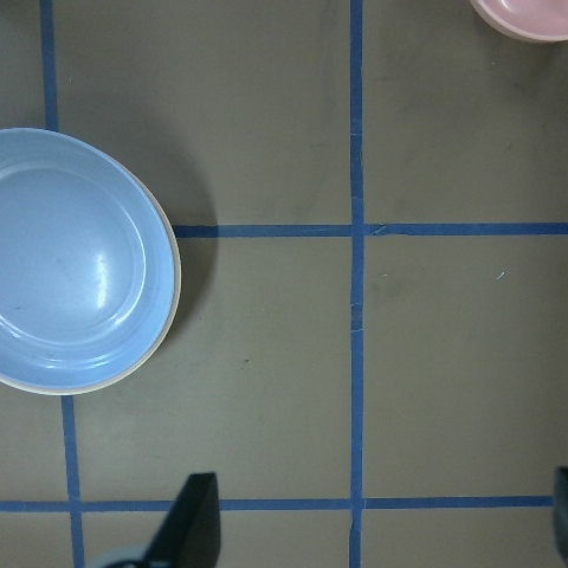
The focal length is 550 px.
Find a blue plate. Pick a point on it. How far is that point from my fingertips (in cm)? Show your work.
Where the fingertips would meet: pixel (382, 483), depth ≈ 16.0 cm
Blue plate: pixel (70, 257), depth ≈ 44.8 cm
Ahead = object depth − fingertip depth = 44.8 − 16.0 = 28.8 cm
Right of the fingertips ≈ -23.3 cm
Down from the fingertips ≈ -8.1 cm
Total distance = √(ahead² + right² + down²) = √(28.8² + (-23.3)² + (-8.1)²) = 37.9 cm
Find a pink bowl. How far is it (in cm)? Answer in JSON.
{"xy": [530, 20], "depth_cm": 42.4}
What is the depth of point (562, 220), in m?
0.46
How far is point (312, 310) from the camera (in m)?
0.46
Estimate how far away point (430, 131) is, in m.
0.45
